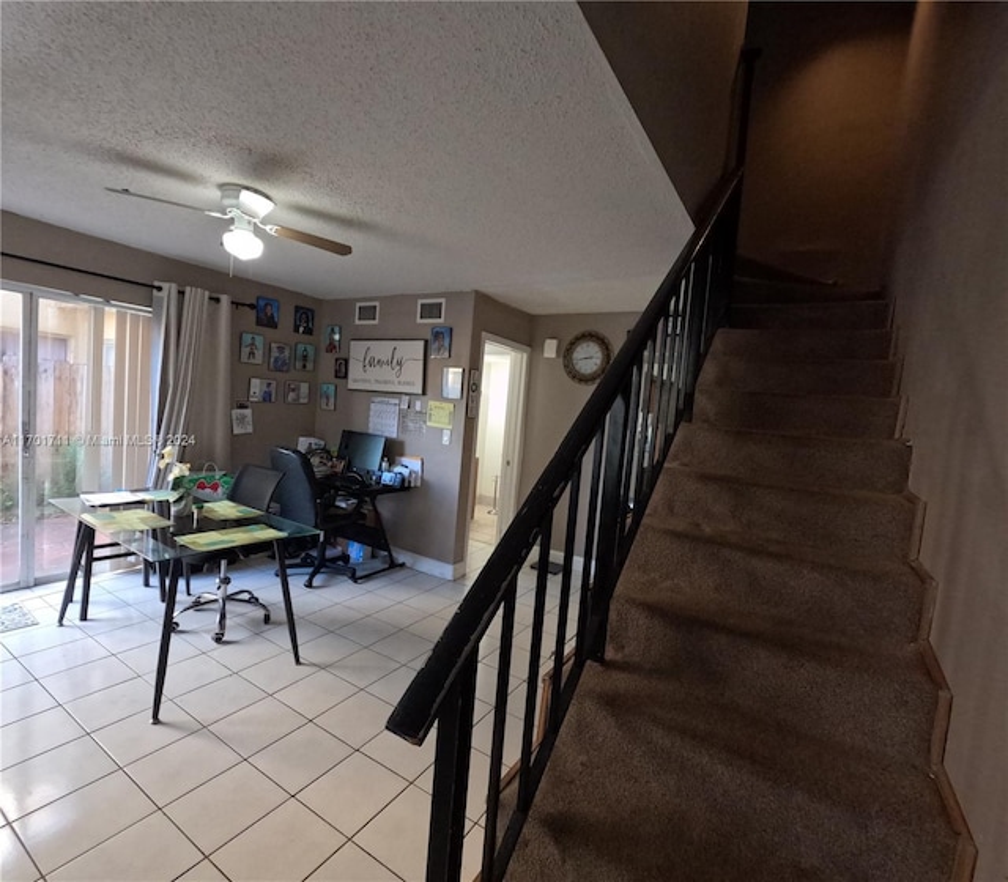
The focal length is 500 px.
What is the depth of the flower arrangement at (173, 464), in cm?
270.7
